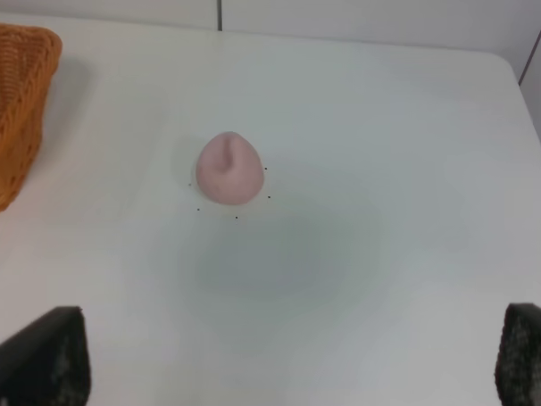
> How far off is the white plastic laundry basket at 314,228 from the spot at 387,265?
White plastic laundry basket not found.
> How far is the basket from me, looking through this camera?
0.452 metres.
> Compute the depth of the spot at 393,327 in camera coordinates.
0.426 metres.
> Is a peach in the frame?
Yes.
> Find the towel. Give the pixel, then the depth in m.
Not found.
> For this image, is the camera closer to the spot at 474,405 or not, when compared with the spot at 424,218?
Yes.
